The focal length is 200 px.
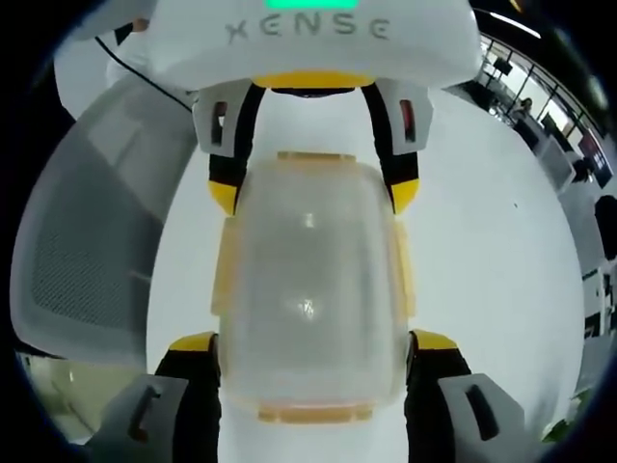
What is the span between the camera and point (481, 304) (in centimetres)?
17.8

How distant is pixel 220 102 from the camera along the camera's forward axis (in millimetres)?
77

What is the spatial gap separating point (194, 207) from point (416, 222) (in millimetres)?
264

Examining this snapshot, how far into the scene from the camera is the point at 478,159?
0.298m

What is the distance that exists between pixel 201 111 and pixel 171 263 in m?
0.171

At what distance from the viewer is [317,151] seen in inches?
10.00

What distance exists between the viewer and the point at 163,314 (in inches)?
6.25

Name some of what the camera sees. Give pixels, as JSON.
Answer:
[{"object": "green light", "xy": [313, 4]}, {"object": "grey mesh office chair", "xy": [82, 241]}]

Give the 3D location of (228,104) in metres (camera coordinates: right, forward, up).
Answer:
(-0.040, 0.076, 0.063)

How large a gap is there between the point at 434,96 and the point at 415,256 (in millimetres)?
543

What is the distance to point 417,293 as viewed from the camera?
0.600ft

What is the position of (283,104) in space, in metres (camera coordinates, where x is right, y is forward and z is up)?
(-0.052, 0.309, 0.239)

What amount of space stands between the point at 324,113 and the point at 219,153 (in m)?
0.267

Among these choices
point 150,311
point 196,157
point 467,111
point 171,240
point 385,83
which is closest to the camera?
point 385,83

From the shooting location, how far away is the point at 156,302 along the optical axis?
0.163 meters

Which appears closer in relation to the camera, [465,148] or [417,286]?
[417,286]

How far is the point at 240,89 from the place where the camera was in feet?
0.230
